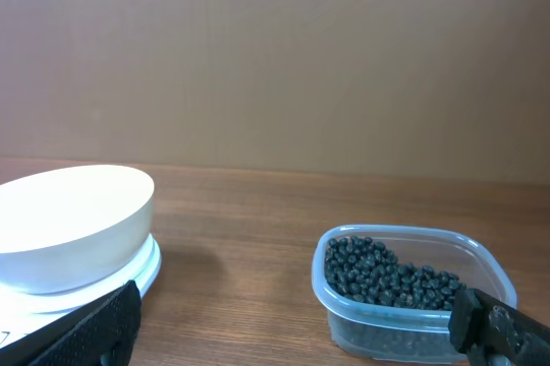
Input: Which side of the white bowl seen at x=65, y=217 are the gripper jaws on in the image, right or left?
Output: right
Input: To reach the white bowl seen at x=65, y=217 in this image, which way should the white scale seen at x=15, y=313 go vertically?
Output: up
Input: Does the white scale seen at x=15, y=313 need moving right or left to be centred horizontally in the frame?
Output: right
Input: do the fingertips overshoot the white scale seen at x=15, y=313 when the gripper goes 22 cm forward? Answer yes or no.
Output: yes
